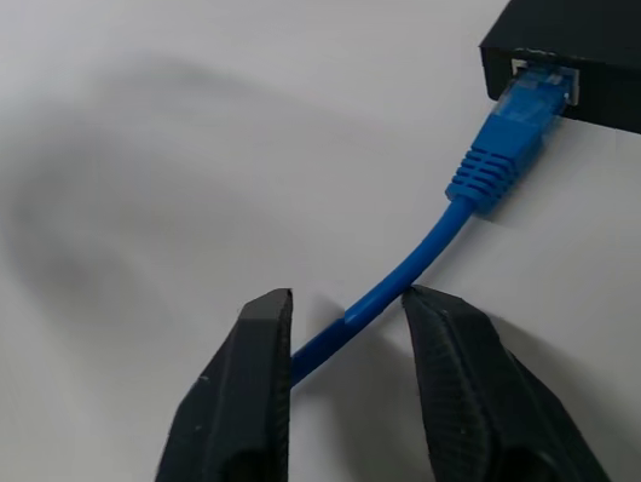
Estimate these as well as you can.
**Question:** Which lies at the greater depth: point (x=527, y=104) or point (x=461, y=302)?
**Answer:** Point (x=527, y=104)

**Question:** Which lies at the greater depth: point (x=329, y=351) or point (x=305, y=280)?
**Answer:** Point (x=305, y=280)

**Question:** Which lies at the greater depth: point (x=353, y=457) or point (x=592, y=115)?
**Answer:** Point (x=592, y=115)

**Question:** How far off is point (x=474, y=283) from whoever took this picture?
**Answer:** 10.9 centimetres

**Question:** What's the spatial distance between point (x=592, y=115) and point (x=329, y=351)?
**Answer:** 8.5 centimetres

